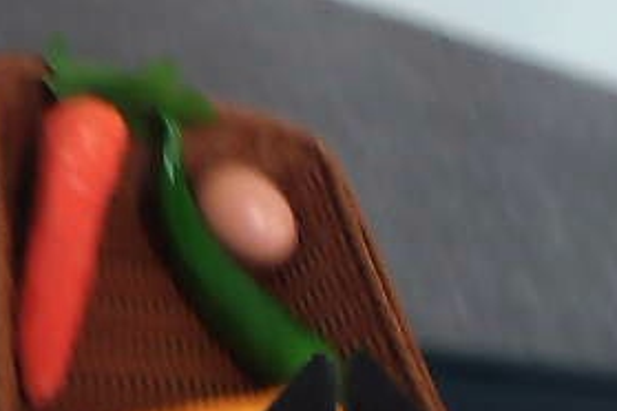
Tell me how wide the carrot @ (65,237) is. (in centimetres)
Maybe 2.9 centimetres.
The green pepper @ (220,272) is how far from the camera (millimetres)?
Roughly 467 millimetres.
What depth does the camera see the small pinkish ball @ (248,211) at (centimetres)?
I'd estimate 49.7 centimetres.
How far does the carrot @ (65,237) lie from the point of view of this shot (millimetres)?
Close to 419 millimetres.
